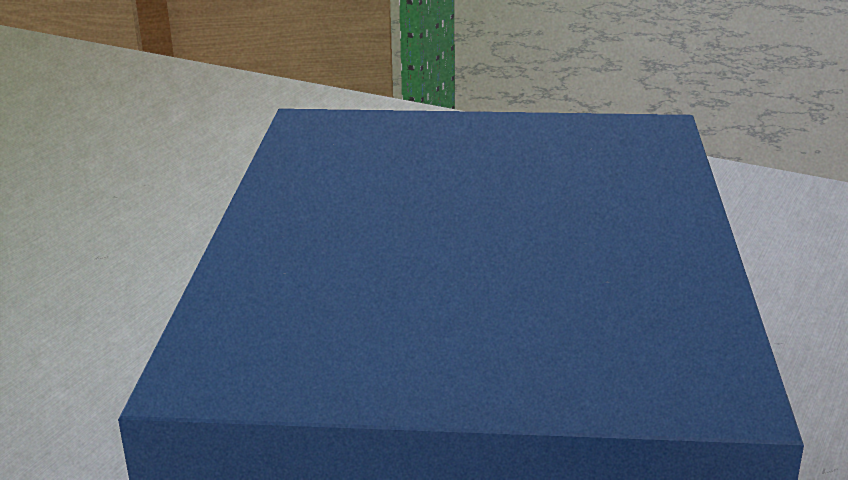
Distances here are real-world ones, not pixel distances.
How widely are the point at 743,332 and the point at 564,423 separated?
0.079 m

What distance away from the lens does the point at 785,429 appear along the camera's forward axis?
32.6cm

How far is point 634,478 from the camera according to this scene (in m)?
0.331

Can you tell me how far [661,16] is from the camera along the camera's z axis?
3.504m

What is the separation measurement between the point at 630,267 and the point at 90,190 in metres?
0.271

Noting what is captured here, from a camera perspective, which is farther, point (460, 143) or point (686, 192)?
point (460, 143)

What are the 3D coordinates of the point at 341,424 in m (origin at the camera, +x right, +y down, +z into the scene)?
(-0.024, 0.054, 0.331)

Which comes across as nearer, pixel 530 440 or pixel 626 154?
pixel 530 440

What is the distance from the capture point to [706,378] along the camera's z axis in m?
0.348

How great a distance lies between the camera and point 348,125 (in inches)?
20.86

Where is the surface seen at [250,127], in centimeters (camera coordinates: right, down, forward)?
(-9.3, -6.0, 60.4)

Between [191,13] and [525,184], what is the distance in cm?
170.4

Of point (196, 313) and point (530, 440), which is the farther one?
point (196, 313)

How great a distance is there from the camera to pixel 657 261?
412 mm

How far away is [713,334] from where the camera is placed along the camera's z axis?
0.369m

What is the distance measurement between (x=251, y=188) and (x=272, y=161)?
28mm

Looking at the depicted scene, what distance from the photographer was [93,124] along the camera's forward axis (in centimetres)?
61.1
